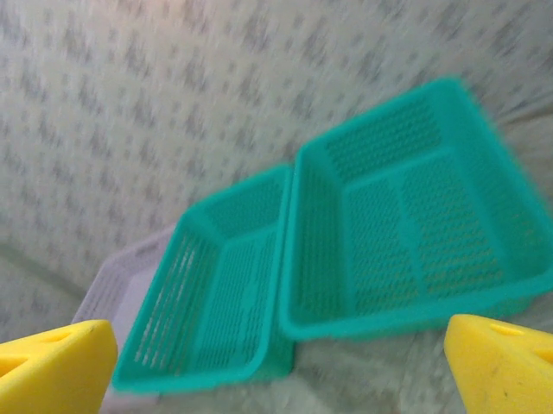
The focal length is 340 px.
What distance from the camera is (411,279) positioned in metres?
0.415

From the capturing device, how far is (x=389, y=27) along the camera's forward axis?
45.9 cm

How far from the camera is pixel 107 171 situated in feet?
2.109

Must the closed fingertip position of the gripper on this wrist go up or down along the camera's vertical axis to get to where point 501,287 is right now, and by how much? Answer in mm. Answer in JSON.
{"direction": "down", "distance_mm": 26}

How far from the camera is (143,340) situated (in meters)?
0.507

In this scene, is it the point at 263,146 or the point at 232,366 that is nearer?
the point at 232,366

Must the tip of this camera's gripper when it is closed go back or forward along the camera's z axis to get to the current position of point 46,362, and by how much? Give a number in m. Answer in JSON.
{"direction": "back", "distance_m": 0.025}

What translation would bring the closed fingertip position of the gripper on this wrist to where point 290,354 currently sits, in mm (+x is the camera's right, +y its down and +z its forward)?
(16, 154, 340)

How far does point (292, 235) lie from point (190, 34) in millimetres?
318

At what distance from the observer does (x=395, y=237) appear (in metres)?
0.471

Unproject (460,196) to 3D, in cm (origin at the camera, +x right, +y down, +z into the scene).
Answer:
(24.7, -1.5, 45.3)

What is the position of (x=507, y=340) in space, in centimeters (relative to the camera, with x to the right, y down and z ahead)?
(5.1, 3.0, 7.4)

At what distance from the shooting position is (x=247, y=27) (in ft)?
1.532

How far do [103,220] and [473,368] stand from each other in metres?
0.780

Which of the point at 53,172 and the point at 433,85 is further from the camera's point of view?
the point at 53,172

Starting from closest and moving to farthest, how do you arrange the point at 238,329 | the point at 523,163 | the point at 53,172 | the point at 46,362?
1. the point at 46,362
2. the point at 523,163
3. the point at 238,329
4. the point at 53,172

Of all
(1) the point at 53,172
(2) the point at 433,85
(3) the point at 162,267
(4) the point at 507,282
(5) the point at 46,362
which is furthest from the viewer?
(1) the point at 53,172

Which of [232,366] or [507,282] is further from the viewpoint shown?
[232,366]

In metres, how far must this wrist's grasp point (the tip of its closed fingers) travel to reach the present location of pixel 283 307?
0.281

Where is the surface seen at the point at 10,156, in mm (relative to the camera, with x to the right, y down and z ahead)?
(-502, -96, 628)

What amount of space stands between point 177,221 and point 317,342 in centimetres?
41.9

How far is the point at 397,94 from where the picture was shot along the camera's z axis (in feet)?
1.713

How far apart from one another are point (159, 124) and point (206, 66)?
0.447ft

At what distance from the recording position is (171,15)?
1.509 feet

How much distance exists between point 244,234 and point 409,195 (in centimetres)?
32.3

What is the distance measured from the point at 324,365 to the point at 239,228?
335 millimetres

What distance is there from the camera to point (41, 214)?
72.8cm
